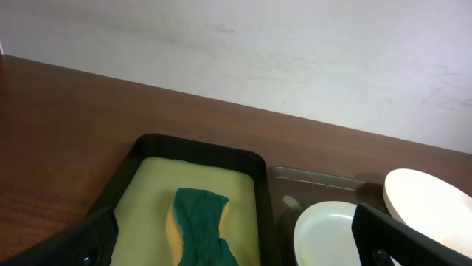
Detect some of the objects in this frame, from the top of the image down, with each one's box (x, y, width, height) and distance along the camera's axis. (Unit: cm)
- black tray: [88, 134, 192, 131]; 37.6 cm
- brown tray: [268, 167, 120, 99]; 37.9 cm
- white plate: [384, 169, 88, 89]; 40.0 cm
- green cloth: [173, 188, 65, 78]; 26.4 cm
- white plate: [294, 201, 67, 65]; 31.1 cm

